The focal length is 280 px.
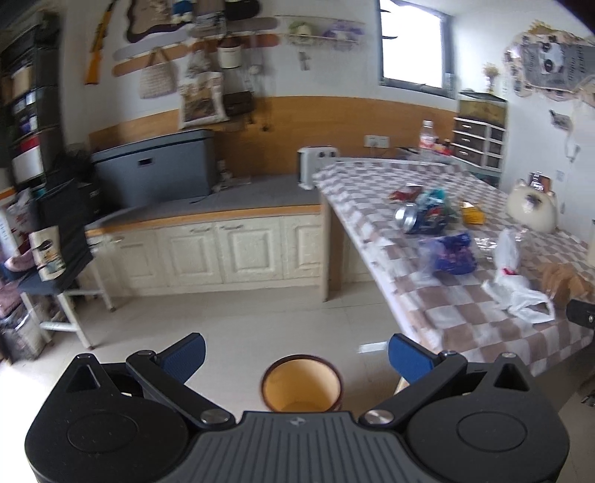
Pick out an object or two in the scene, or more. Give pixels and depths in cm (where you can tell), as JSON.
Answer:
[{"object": "empty wastebasket", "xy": [301, 385], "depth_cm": 90.5}, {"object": "window", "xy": [413, 45]}]

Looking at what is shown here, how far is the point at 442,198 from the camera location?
517mm

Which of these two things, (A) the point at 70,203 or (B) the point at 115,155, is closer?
(A) the point at 70,203

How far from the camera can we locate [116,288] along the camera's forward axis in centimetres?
149.3

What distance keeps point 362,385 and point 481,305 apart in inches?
32.56

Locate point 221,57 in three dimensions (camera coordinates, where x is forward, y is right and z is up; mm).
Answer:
(1279, -464, 1311)

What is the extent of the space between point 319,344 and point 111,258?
1271 mm

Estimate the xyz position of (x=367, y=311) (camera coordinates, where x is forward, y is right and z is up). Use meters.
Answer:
(1.392, 0.362, -0.208)

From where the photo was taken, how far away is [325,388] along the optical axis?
2.844 ft

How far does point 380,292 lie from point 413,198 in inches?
38.99

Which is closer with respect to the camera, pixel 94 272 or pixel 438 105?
pixel 94 272

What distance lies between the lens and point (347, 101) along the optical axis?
5.087 feet

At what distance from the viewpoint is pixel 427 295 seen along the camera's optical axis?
13.00 inches

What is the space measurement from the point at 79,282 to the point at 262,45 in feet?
6.35

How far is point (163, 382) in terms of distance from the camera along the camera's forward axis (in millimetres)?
75

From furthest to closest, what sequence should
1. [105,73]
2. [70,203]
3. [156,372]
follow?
1. [105,73]
2. [70,203]
3. [156,372]

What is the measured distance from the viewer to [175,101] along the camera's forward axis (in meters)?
1.43

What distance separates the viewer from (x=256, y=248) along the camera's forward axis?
1438 mm
